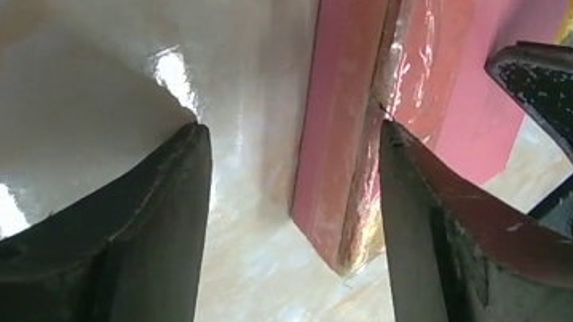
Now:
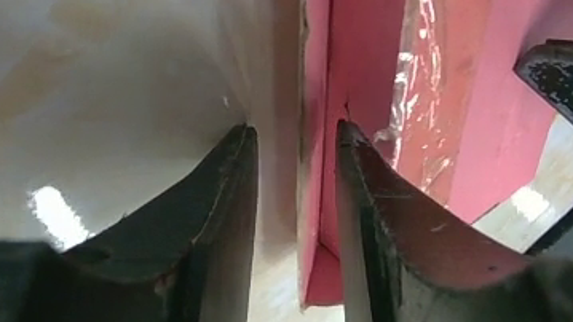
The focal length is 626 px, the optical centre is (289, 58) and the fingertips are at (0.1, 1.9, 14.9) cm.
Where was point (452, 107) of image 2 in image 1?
[440, 82]
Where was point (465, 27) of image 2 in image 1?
[458, 2]
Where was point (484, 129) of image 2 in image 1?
[466, 110]
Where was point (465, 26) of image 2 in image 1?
[459, 0]
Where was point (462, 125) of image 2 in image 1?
[446, 102]
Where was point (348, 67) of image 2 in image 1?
[350, 26]
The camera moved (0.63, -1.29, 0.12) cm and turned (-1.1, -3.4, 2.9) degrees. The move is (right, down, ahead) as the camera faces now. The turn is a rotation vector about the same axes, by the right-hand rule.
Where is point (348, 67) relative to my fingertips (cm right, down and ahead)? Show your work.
In image 1: (350, 26)
Lens distortion: small
Without the rotation = (350, 26) rotated by (1.1, 3.4, -2.9) degrees = (386, 10)
Disparity in y = 10 - 67 = -57 px
Pixels from centre = 10 - 58 = -48 px
Depth = (focal length * move down - pixels from centre * move ahead) / disparity = (626 * (-1.29) - (-48) * 0.12) / (-57) = (-807.54 - (-5.76)) / (-57) = -801.78 / (-57) = 14.1 cm
Right of the camera = (x - centre x) * depth / focal length = (348 - 289) * 14.1 / 626 = 1.3 cm
Down from the camera = (y - centre y) * depth / focal length = (67 - 58) * 14.1 / 626 = 0.2 cm
Offset = (right, down, depth) - fingertips = (1.3, 0.2, 14.1) - (0.1, 1.9, 14.9) = (1.2, -1.7, -0.8) cm
Between the fingers? maybe
